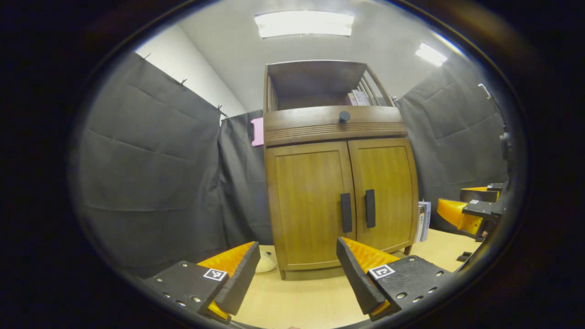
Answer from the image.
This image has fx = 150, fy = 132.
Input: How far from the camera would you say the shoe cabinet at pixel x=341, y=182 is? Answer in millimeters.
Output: About 445mm from the camera.
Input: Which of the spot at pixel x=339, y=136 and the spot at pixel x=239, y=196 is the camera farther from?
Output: The spot at pixel x=239, y=196 lies farther out.
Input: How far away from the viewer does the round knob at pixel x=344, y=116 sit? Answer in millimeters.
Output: Depth: 456mm.
